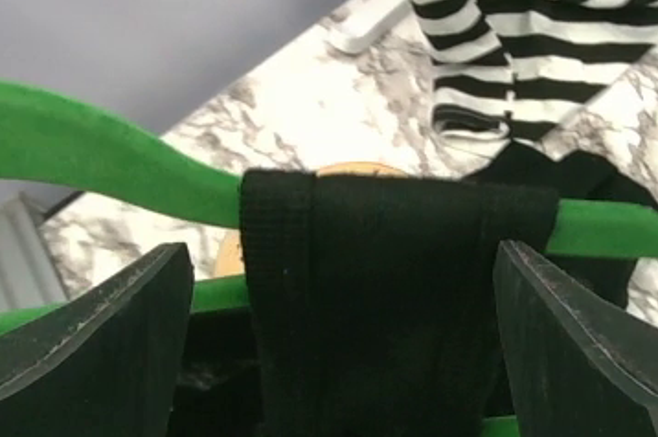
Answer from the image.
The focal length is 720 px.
How far left/right must the TCP travel to sit in line with the black strap seen at (364, 347) in cm? Answer: 0.5 cm to the right
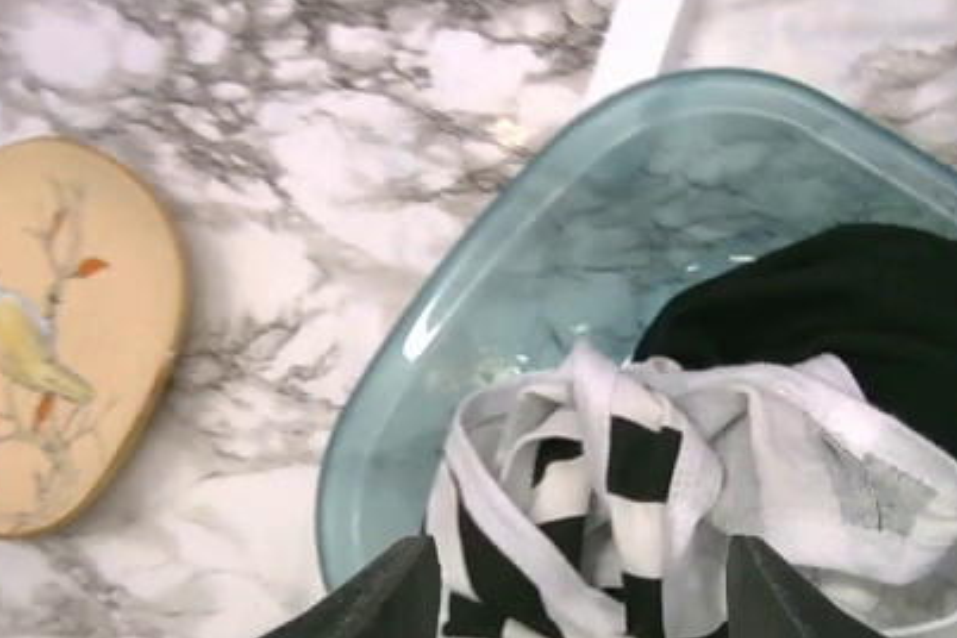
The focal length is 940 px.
How far left/right must the TCP travel to sit in line with the teal bin seen at (398, 396) in cm? Answer: 7.2 cm to the left
